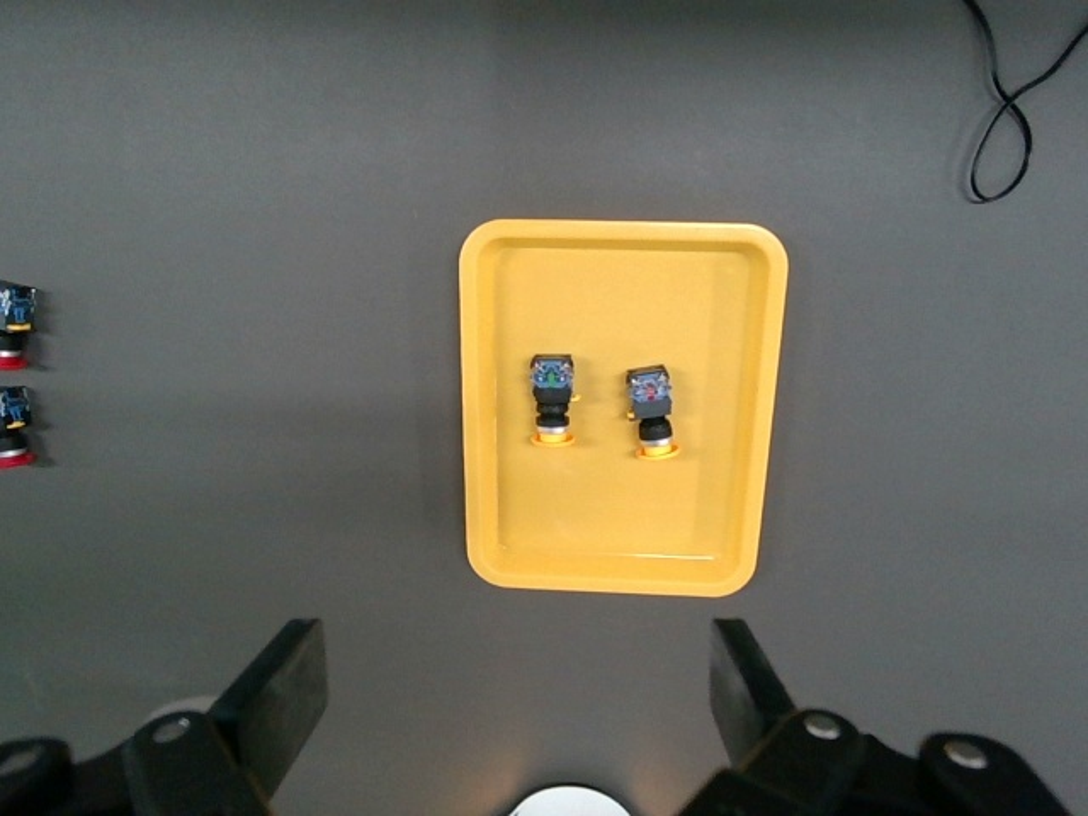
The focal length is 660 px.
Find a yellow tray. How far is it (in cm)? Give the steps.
Position in the image: (621, 296)
Opposite edges: (617, 590), (624, 223)
Span in pixels = √((624 − 617)² + (590 − 223)²) = 367 px
Physical span ≈ 33.0 cm
Distance = focal length × physical span / span in pixels = 660 × 33.0 / 367 = 59.3 cm
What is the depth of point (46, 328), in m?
0.619
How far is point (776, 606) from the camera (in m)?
0.636
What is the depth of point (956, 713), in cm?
65.2
